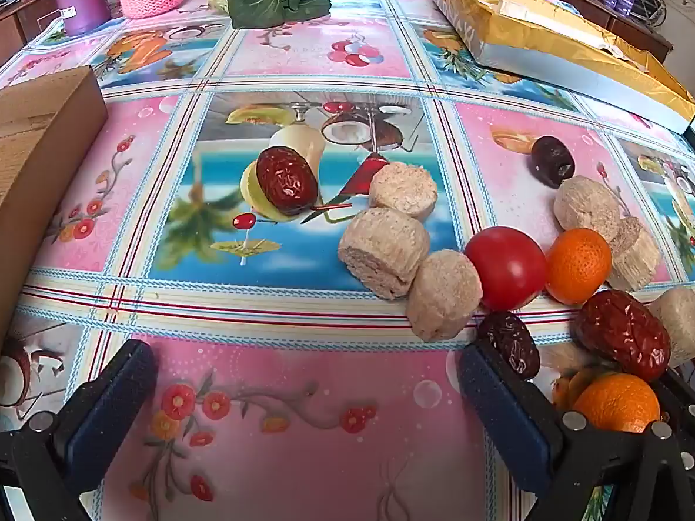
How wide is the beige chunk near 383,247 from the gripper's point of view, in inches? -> 1.0 in, roughly.
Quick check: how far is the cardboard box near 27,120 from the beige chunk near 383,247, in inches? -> ~9.8 in
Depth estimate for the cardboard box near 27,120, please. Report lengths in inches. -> The depth is 7.4 in.
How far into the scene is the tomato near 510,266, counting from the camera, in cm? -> Around 10.6 cm.
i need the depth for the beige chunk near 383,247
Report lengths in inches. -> The camera is 4.3 in from the beige chunk near 383,247.
